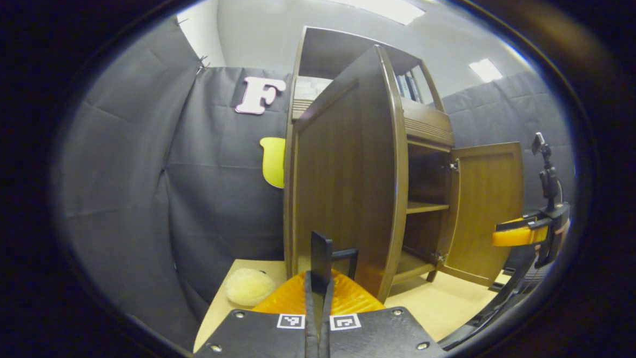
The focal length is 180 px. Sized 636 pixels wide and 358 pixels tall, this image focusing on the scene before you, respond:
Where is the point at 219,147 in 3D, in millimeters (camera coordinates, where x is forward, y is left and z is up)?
(778, 509, 188)

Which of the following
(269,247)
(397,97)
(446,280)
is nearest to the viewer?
(397,97)

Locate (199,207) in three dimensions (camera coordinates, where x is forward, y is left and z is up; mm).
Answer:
(697, 591, -157)

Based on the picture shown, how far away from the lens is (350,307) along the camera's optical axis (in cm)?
7.1

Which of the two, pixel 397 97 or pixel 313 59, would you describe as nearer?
pixel 397 97

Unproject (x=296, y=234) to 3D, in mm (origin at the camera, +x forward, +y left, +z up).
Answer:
(360, 47, -140)

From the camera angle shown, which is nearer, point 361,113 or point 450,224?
point 361,113

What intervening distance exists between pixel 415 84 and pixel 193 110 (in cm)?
119.0

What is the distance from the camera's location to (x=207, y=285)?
63.4 centimetres

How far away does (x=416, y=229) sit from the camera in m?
0.704

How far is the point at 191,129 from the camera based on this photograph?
27.66 inches

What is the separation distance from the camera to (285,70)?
3.169ft

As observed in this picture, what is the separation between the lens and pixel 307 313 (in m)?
0.066

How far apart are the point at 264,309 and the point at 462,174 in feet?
2.246

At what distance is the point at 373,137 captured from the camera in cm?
15.0

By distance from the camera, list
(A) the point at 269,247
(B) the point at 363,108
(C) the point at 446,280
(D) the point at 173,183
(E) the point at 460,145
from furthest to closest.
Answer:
(E) the point at 460,145
(A) the point at 269,247
(D) the point at 173,183
(C) the point at 446,280
(B) the point at 363,108

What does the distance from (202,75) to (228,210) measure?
0.995m

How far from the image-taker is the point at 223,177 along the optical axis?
0.776 metres

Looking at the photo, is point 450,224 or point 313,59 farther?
point 313,59

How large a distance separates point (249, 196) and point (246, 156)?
236 millimetres

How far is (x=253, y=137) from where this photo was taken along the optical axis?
86.2 centimetres

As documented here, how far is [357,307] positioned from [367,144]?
0.152 metres

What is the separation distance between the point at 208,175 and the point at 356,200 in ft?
2.687
